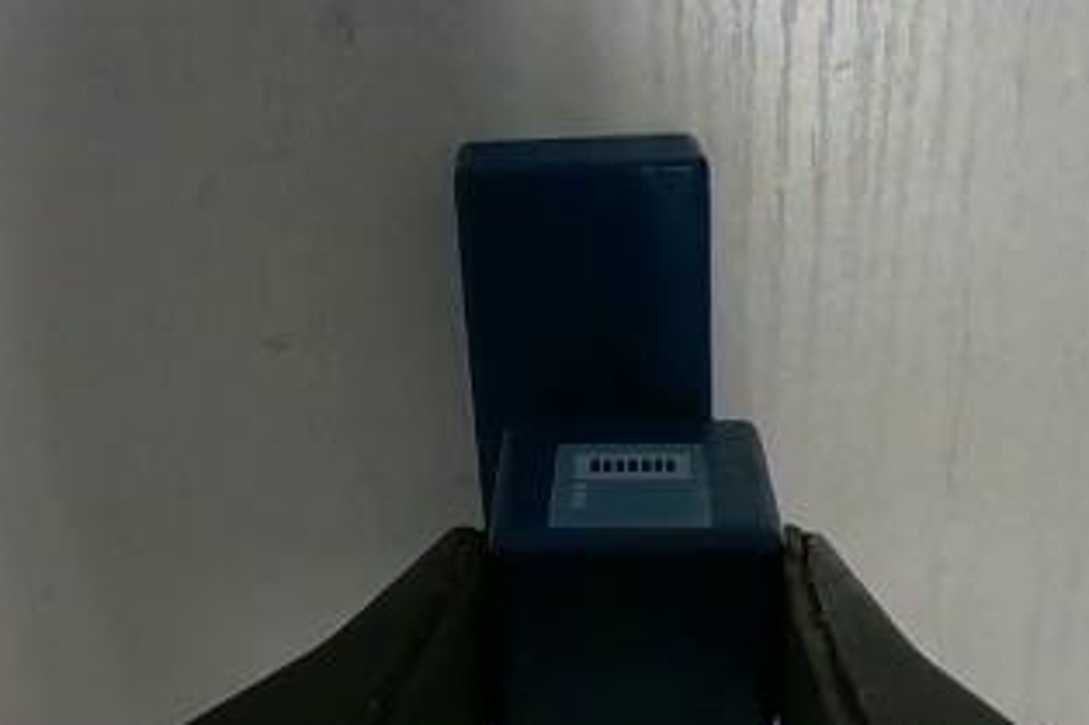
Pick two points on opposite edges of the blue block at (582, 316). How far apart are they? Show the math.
True size ≈ 2.9 cm
Opposite edges: (467, 324), (709, 308)
Apparent size = √((709 − 467)² + (324 − 308)²) = 243 px
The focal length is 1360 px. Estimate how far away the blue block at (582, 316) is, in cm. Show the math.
Depth = focal length × true size ÷ apparent size = 1360 × 2.9 ÷ 243 = 16.2 cm
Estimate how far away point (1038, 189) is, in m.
0.179
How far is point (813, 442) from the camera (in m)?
0.190
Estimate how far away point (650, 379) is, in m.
0.169
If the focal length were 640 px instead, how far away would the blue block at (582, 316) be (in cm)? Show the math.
Depth = focal length × true size ÷ apparent size = 640 × 2.9 ÷ 243 = 7.6 cm
